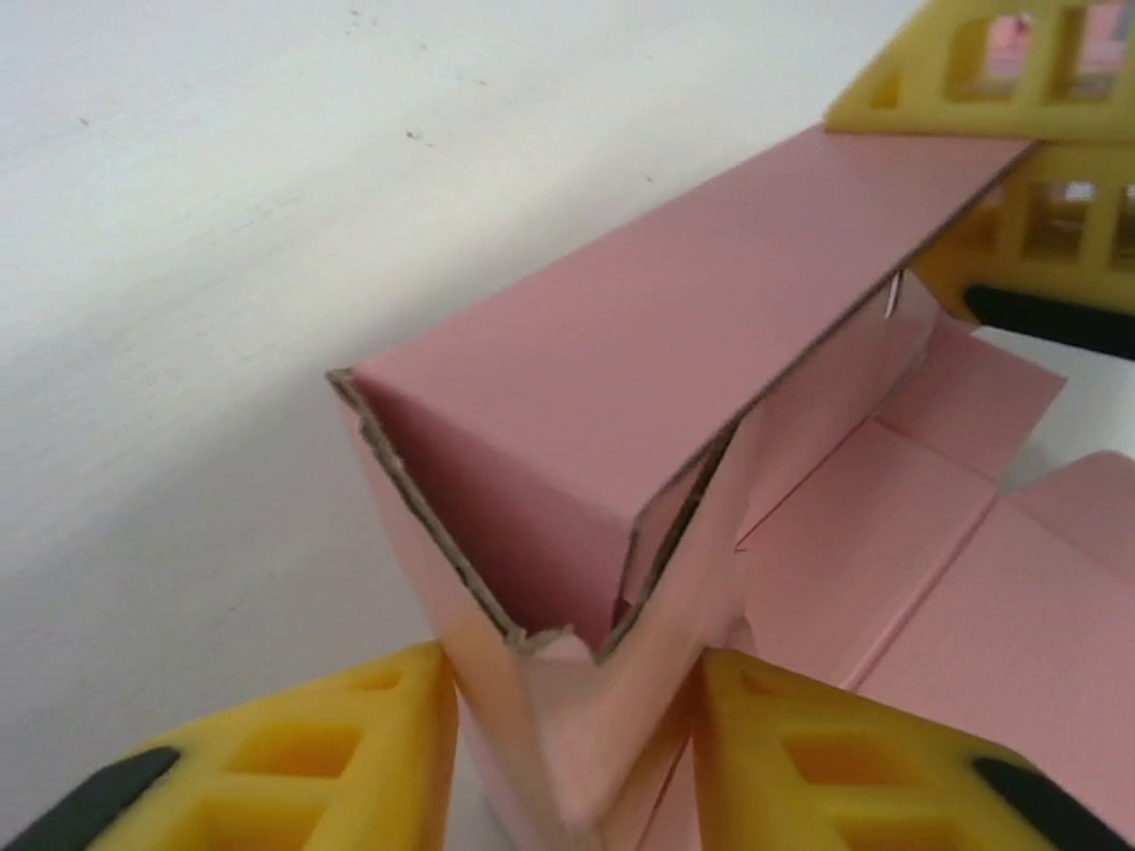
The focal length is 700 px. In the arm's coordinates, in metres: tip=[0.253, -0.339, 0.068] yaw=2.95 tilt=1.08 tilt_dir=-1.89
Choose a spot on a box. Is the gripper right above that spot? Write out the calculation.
Box: at (710, 337)
Going straight down, the gripper lands at: (576, 683)
Error right in the image ≈ 0.001 m
Error up in the image ≈ 0.020 m
Image right, in the arm's axes = (cos(yaw), sin(yaw)) = (cos(2.95), sin(2.95)) = (-0.982, 0.190)
Image up, in the arm's axes = (-sin(yaw), cos(yaw)) = (-0.190, -0.982)
Move = error right × image right + error up × image up = 0.001 × (-0.982, 0.190) + 0.020 × (-0.190, -0.982) = (-0.005, -0.019) m
Target = tip + move = (0.253, -0.339) + (-0.005, -0.019) = (0.248, -0.358) m
Distance to move = √((-0.005)² + (-0.019)²) = 0.01965 m
Lined up (within 0.02 m)? 0.01965 < 0.02, so yes
